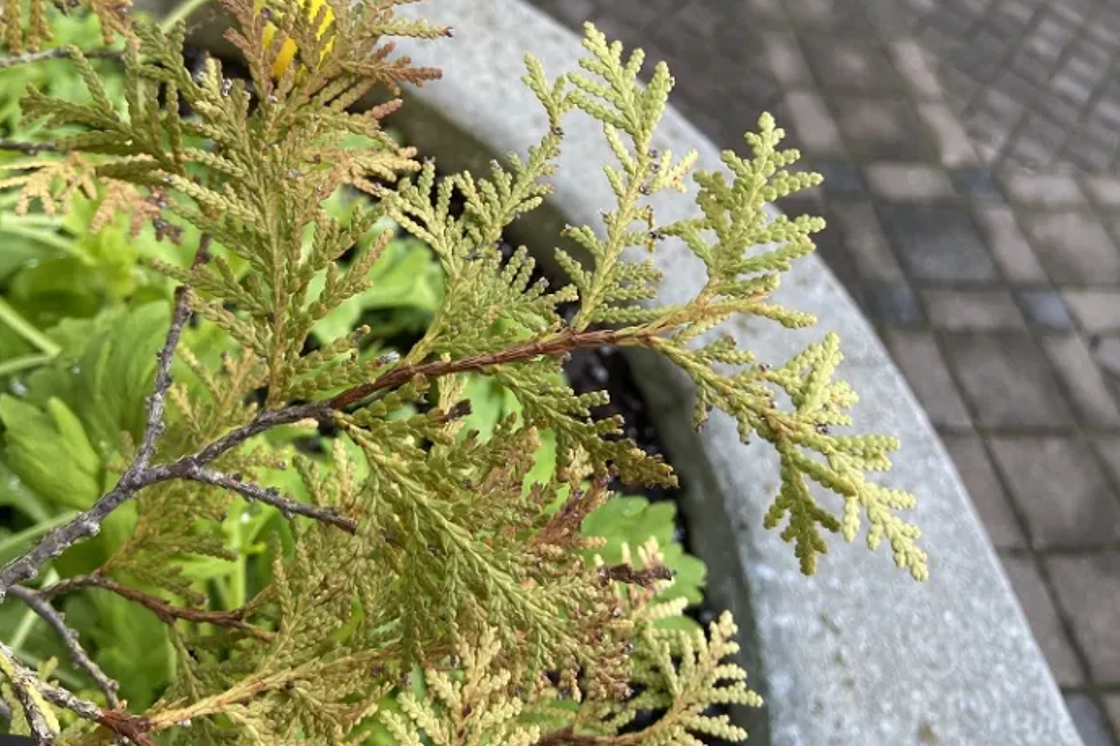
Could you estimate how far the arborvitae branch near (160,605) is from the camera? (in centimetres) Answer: 41.1
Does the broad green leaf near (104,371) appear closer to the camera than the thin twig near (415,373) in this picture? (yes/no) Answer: no
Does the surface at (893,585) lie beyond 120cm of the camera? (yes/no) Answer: no
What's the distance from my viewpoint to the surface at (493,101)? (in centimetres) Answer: 66.9
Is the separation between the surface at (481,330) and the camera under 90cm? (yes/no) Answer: yes
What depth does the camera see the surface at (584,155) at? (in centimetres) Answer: 66.6
